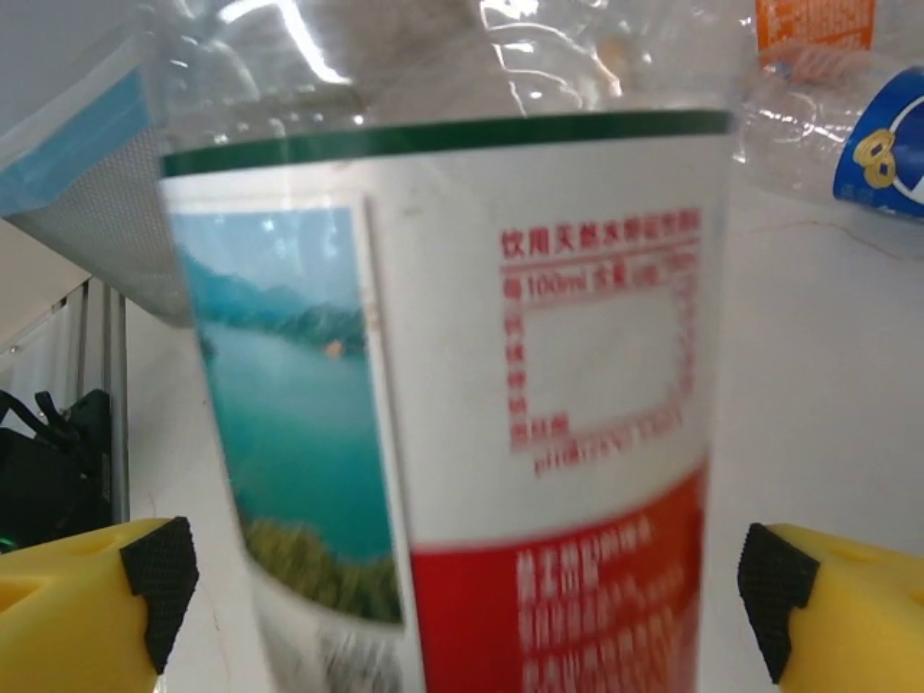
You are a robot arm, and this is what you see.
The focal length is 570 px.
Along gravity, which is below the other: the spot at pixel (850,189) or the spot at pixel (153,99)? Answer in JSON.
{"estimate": "spot at pixel (850,189)"}
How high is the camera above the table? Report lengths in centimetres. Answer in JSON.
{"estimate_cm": 23.1}
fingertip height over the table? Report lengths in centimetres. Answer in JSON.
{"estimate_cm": 14.4}
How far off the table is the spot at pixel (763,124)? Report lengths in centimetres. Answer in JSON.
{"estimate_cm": 4.2}
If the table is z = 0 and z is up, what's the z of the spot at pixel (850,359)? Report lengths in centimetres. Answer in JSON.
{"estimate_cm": 0.0}
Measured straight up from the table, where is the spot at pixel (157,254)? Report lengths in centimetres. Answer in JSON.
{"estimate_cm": 7.5}
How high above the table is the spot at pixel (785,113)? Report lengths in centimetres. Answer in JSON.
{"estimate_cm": 4.5}
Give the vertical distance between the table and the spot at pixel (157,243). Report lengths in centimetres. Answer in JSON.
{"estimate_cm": 8.1}
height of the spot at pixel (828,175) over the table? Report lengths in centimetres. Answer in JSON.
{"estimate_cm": 3.2}
